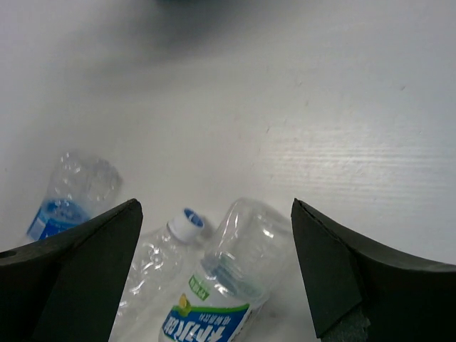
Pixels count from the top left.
Does the end effector need a leftward or rightward shift to align with the blue label at pixel (201,324)?

left

